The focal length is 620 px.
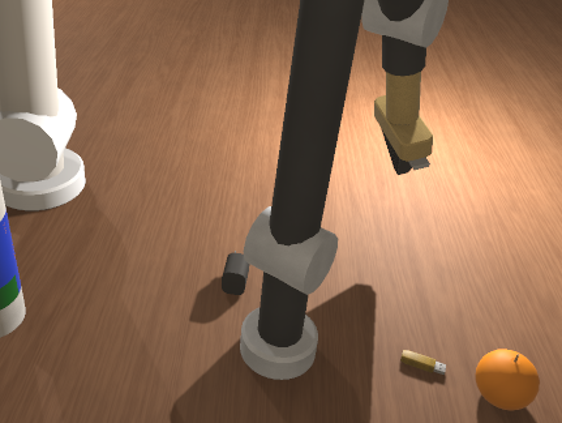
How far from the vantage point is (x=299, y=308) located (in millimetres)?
648

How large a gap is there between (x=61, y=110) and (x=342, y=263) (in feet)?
1.49

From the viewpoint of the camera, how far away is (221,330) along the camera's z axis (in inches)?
28.79

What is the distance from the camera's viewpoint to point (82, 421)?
0.62m

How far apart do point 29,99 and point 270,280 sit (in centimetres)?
42.7

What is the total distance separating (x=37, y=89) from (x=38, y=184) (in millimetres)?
146

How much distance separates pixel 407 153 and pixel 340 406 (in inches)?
12.00

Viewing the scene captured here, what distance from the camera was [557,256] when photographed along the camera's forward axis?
0.91m

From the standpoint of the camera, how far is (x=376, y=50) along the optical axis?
4.890ft

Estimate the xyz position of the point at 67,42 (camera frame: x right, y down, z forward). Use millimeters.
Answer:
(-492, -389, 1378)

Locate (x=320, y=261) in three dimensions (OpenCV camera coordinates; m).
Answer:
(0.037, 0.048, 0.606)

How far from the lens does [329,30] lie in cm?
47.7

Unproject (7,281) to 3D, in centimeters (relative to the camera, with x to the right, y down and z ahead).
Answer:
(-29.9, 7.6, 65.8)

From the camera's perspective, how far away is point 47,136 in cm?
81.2

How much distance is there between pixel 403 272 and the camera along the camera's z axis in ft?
2.79

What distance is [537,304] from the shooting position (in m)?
0.82
